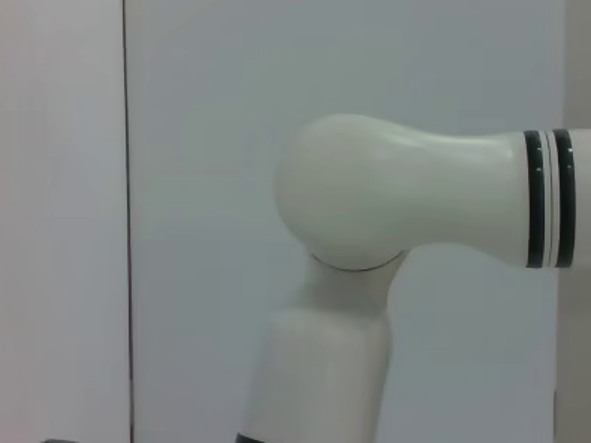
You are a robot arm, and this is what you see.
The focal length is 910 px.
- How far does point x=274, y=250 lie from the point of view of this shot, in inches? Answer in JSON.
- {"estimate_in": 31.5}
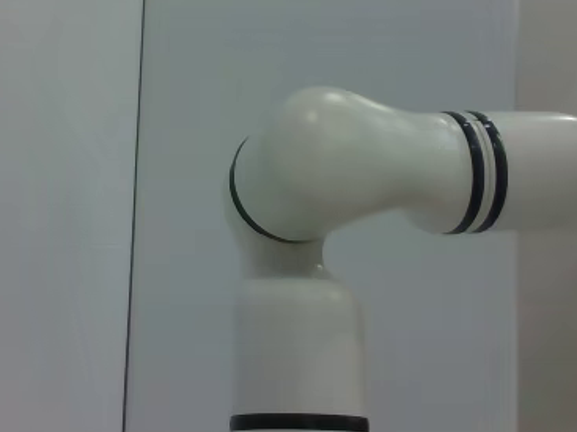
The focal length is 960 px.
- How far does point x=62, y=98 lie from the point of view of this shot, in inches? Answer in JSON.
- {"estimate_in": 33.5}
